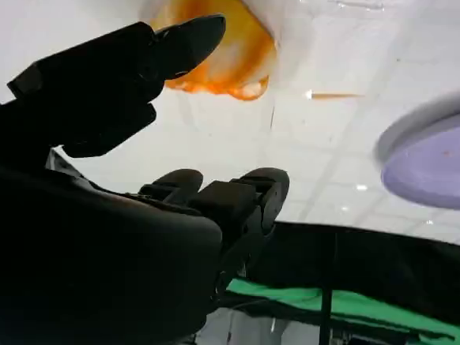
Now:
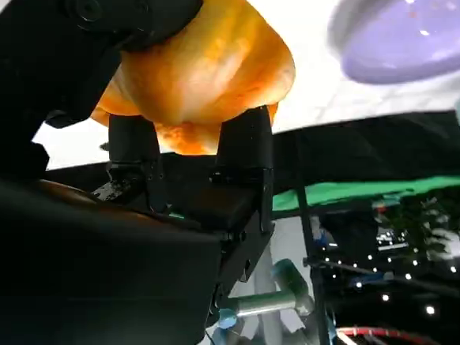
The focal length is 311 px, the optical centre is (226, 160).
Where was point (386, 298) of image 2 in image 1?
out of view
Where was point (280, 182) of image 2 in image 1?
[307, 277]
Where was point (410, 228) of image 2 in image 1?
out of view
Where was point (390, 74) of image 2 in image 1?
[425, 196]
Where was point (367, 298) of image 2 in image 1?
out of view
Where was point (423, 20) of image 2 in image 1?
[456, 158]
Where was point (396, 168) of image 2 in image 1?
[435, 303]
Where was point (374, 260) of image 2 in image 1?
out of view
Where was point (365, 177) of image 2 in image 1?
[399, 301]
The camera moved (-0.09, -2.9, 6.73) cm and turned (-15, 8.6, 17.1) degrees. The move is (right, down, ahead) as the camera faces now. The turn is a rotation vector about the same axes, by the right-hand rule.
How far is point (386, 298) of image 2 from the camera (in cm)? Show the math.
In image 1: out of view, so can't triangulate
Estimated depth ≈ 483.0 cm
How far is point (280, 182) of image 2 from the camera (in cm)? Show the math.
In image 1: (307, 277)
Lens distortion: small
Corrected for the turn = (307, 277) rotated by (15, -8.6, -17.1) degrees = (273, 170)
Disparity in y = 170 - 182 = -12 px
Pixels from centre = 170 - 160 = 10 px
Depth = (focal length * move down - pixels from centre * move ahead) / disparity = (311 * (-2.9) - 10 * 6.73) / (-12) = (-901.9 - 67.3) / (-12) = -969.2 / (-12) = 80.8 cm
